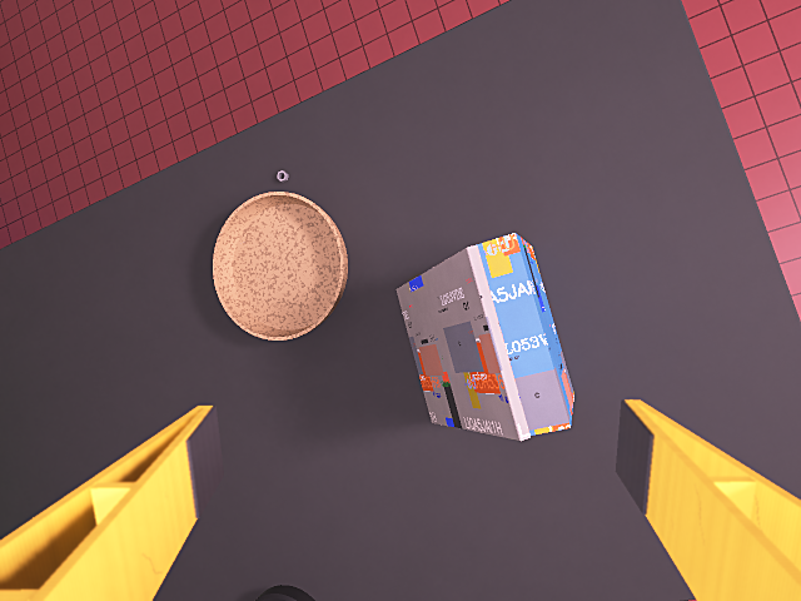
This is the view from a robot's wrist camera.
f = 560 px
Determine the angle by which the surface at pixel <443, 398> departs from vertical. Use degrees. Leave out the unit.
35
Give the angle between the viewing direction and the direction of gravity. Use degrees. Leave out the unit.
18
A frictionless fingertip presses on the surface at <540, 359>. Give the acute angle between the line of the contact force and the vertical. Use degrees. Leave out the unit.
0
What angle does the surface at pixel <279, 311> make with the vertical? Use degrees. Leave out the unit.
90
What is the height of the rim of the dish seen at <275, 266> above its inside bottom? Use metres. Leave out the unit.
0.02
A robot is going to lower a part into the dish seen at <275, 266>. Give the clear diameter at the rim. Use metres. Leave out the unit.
0.14
